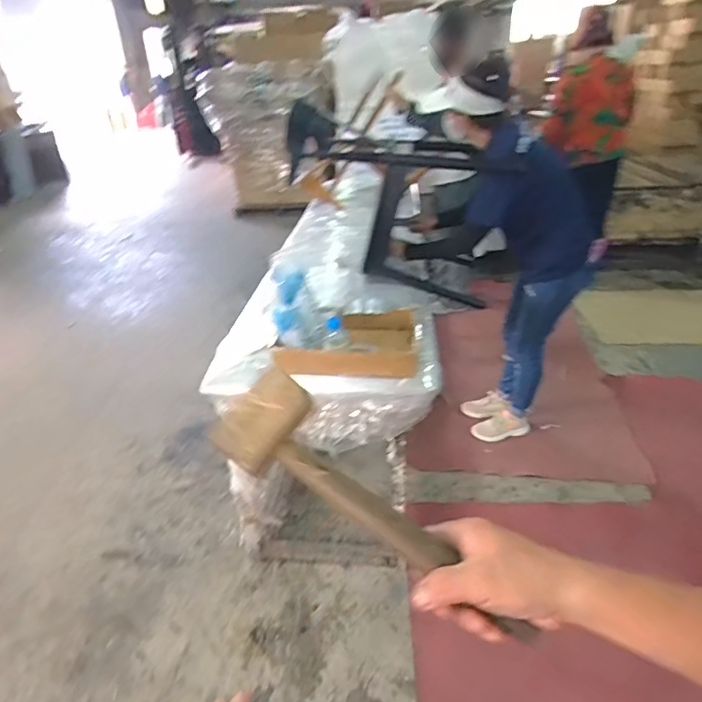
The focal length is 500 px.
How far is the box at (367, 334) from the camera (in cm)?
134.8
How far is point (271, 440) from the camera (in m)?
0.398
